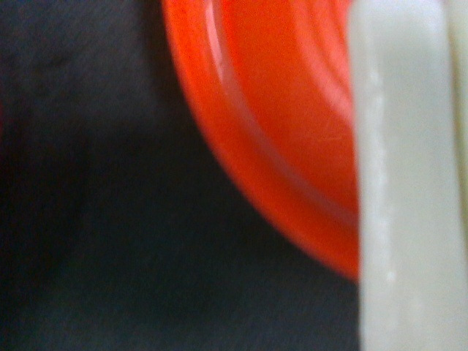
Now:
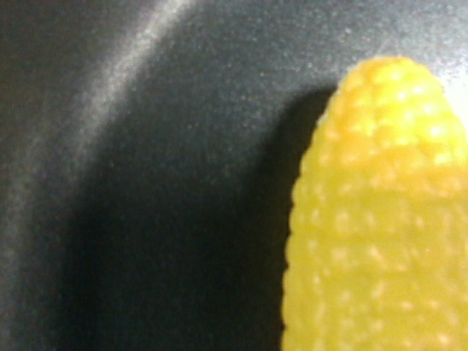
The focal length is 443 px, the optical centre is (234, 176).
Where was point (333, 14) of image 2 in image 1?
out of view
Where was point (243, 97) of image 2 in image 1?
out of view
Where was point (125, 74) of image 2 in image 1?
out of view
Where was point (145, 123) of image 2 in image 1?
out of view
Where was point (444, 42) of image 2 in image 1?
out of view
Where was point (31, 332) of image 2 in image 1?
out of view
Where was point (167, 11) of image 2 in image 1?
out of view
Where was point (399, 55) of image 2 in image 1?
out of view
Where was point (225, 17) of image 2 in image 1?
out of view
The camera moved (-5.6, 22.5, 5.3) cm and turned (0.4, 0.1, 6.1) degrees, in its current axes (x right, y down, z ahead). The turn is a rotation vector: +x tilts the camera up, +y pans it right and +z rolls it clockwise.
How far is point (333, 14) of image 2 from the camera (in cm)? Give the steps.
In image 1: out of view, so can't triangulate
Depth by eye ≈ 8.5 cm
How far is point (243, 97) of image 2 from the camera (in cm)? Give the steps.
In image 1: out of view, so can't triangulate
Depth by eye ≈ 8.5 cm
